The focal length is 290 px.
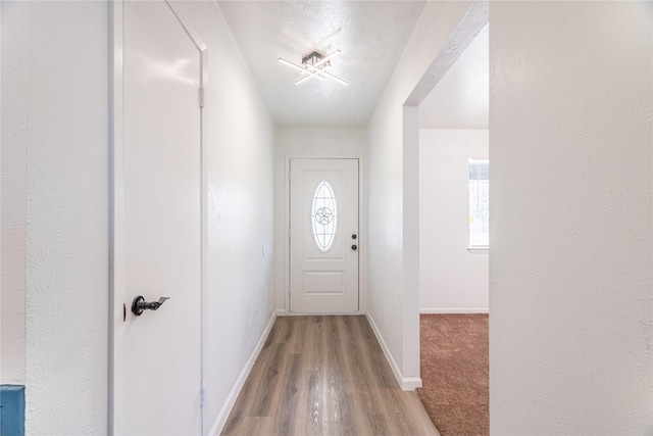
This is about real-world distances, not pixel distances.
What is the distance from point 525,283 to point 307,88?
250 centimetres

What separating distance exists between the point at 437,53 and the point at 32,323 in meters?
1.87

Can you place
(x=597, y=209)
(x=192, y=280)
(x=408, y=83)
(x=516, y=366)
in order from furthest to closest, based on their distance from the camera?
(x=408, y=83), (x=192, y=280), (x=516, y=366), (x=597, y=209)

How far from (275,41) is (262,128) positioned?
1.16 m

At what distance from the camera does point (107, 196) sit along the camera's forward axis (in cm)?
85

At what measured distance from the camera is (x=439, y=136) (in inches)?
156

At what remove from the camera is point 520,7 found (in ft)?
2.92

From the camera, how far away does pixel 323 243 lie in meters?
4.04

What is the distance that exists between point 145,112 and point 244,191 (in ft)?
4.41

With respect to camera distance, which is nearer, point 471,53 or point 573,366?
point 573,366

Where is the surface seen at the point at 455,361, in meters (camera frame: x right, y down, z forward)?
(1.14, 1.27, 2.57)

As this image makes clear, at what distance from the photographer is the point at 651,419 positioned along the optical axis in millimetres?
539

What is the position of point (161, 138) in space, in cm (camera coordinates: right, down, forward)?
(-64, -31, 113)

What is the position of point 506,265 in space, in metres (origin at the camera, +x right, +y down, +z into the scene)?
(0.62, 0.16, 1.00)

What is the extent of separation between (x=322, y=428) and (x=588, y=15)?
2162 mm

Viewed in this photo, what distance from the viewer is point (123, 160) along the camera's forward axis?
0.91 meters

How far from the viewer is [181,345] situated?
129 cm

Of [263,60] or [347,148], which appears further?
[347,148]

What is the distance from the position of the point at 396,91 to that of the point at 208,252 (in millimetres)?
1923

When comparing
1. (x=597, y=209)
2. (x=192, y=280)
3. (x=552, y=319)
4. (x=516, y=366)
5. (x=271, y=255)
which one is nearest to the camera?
(x=597, y=209)

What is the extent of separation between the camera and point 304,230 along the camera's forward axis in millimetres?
4035

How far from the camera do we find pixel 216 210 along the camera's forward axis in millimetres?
1718
